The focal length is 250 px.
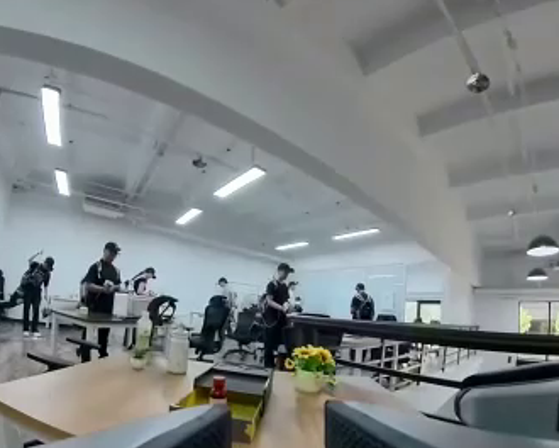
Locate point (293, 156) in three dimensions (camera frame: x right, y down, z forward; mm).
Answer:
(105, -501, 1927)

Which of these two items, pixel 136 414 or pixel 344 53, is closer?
pixel 136 414

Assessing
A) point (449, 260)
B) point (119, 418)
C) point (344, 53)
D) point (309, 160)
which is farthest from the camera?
point (449, 260)

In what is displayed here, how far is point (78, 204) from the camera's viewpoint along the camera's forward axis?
497.4cm

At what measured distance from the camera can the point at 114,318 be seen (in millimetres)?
2237

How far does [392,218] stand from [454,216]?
2775 millimetres

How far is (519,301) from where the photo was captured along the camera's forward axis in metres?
5.095

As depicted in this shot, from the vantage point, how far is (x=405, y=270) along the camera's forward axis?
207.21 inches

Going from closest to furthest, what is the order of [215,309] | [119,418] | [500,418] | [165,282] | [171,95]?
1. [500,418]
2. [119,418]
3. [171,95]
4. [215,309]
5. [165,282]

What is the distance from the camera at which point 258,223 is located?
22.338 ft

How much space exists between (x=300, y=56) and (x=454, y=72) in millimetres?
1851

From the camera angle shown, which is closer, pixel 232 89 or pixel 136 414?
pixel 136 414

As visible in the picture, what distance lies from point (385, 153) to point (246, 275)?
15.548ft

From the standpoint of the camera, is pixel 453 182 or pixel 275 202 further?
pixel 275 202

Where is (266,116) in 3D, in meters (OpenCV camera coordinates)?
(-0.082, -0.707, 1.673)

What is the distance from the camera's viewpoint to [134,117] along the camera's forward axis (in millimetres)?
3401

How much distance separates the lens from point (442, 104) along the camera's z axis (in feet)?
9.814

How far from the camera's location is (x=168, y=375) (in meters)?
0.772

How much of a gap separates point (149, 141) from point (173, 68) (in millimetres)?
3063

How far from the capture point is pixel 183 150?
13.981 ft

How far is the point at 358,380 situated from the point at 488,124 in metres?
3.922

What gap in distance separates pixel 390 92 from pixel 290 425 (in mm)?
3686

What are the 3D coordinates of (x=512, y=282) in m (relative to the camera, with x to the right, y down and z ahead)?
(6.114, 1.214, 5.194)
